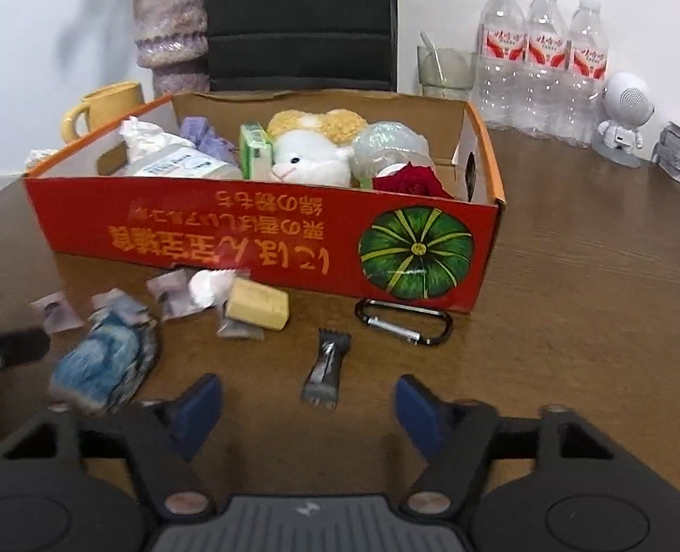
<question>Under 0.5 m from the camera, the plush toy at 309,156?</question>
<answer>yes</answer>
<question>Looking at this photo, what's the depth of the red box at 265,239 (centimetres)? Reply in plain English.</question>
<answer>The estimated depth of the red box at 265,239 from the camera is 22.8 cm.</answer>
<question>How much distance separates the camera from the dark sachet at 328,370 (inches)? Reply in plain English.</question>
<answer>The distance from the camera to the dark sachet at 328,370 is 7.6 in.</answer>
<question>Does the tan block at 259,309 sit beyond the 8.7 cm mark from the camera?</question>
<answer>yes</answer>
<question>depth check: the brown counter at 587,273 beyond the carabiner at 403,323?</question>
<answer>yes</answer>
